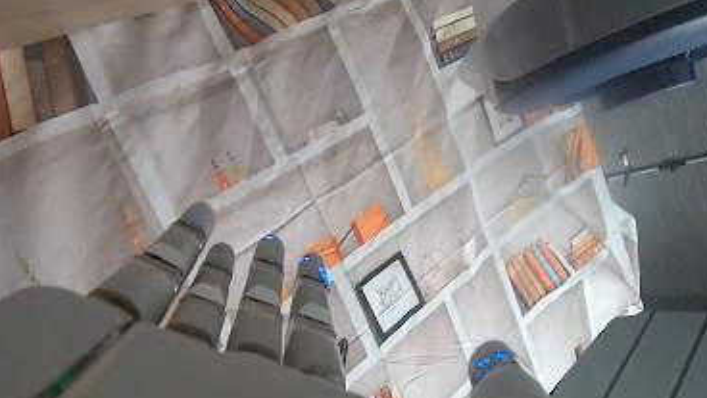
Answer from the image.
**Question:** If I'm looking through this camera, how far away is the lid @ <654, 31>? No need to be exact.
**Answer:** 20 centimetres

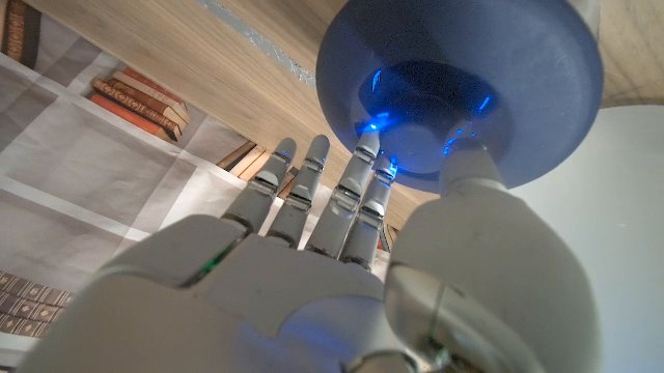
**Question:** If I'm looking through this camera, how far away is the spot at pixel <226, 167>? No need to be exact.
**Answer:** 47 centimetres

